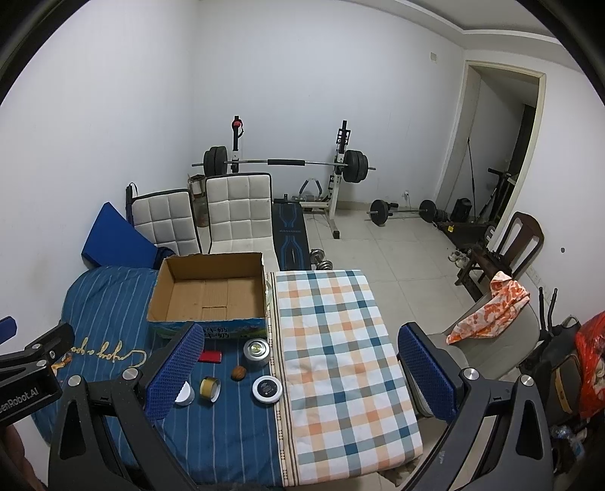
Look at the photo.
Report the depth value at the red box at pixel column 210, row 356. 0.575 m.
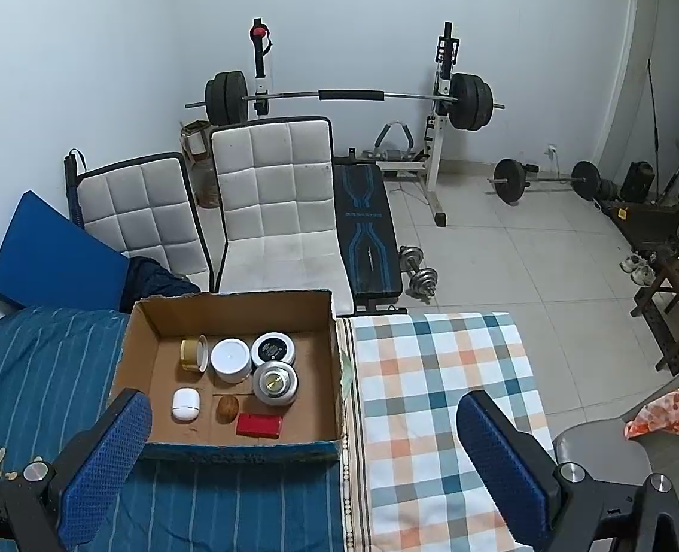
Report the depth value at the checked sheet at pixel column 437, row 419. 0.562 m.
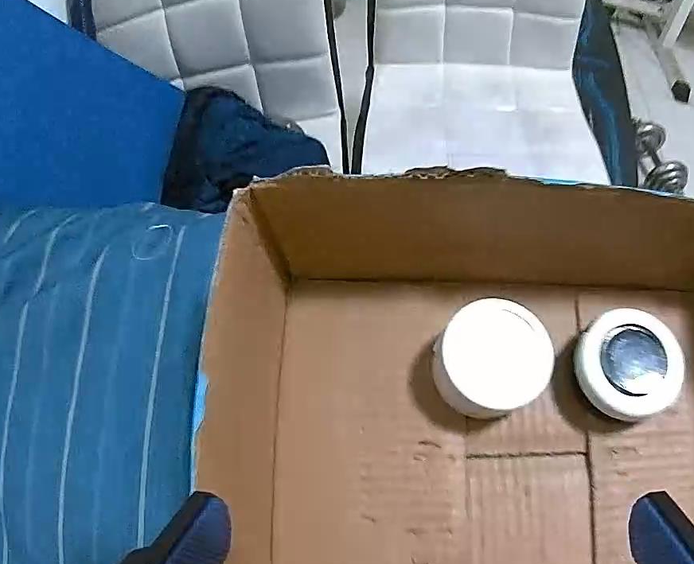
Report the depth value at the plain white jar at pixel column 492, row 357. 0.275 m.
